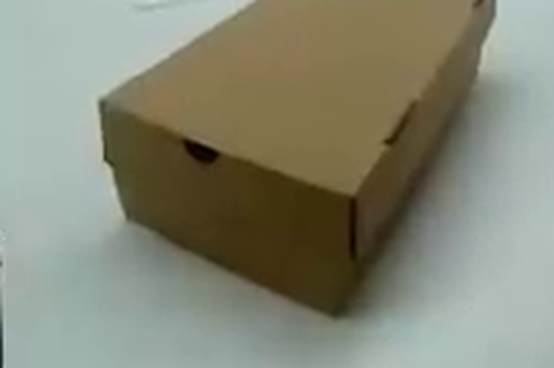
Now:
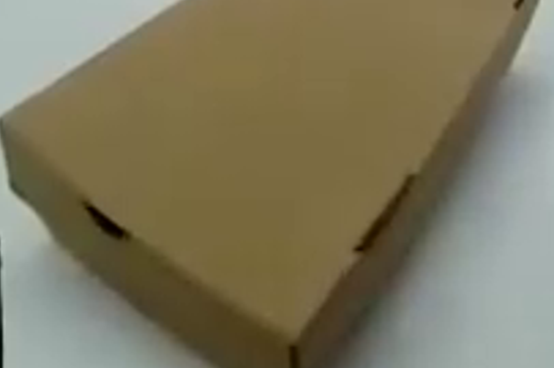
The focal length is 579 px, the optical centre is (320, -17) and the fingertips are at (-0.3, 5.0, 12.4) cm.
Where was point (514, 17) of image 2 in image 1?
[474, 14]
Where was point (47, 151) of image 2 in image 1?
[145, 115]
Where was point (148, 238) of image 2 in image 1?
[236, 152]
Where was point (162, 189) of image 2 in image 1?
[239, 125]
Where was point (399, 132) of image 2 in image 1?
[399, 76]
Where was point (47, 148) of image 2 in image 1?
[145, 114]
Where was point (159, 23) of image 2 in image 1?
[210, 35]
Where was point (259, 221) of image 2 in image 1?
[314, 133]
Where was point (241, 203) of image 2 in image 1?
[298, 125]
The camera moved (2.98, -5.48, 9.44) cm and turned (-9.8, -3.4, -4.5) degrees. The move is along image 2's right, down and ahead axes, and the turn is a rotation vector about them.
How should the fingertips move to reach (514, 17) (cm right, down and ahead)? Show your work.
In image 1: (474, 14)
Lens distortion: small
With the camera's turn undone = (474, 14) rotated by (9.8, 3.4, 4.5) degrees = (513, -72)
Parallax in y = -72 - 17 = -89 px
Pixels from centre = -72 - (-17) = -55 px
Depth = (focal length × move down - pixels from centre × move ahead) / parallax = (579 × (-5.48) - (-55) × 9.44) / (-89) = (-3172.92 - (-519.2)) / (-89) = -2653.72 / (-89) = 29.8 cm
Right of the camera ≈ 10.4 cm
Down from the camera ≈ 1.8 cm
From the fingertips = (right, down, depth) - fingertips = (10.4, 1.8, 29.8) - (-0.3, 5.0, 12.4) = (10.7, -3.2, 17.4) cm
Between the fingers? no
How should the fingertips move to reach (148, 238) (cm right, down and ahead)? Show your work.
In image 1: (236, 152)
Lens distortion: too large to triangulate
Estimated depth ≈ 17.3 cm
Right of the camera ≈ -5.7 cm
Down from the camera ≈ 8.5 cm
From the fingertips = (right, down, depth) - fingertips = (-5.7, 8.5, 17.3) - (-0.3, 5.0, 12.4) = (-5.4, 3.5, 4.9) cm
Between the fingers? no
